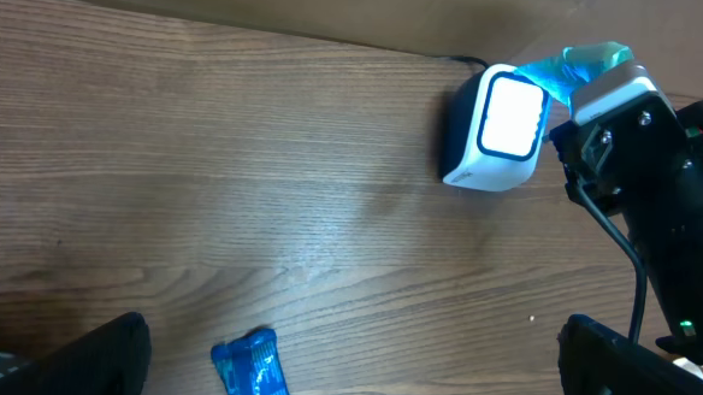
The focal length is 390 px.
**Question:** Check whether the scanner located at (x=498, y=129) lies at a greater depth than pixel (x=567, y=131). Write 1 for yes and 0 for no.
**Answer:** 1

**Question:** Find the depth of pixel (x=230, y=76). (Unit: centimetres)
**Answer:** It's roughly 41.0 centimetres from the lens.

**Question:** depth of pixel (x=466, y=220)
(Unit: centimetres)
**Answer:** It's 46.2 centimetres away.

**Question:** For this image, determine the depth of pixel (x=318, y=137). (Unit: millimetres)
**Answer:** 427 millimetres, roughly.

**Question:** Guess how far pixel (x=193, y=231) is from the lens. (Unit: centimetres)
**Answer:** Around 37.6 centimetres.

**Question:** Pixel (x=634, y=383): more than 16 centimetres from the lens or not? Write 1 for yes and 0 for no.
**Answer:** 0

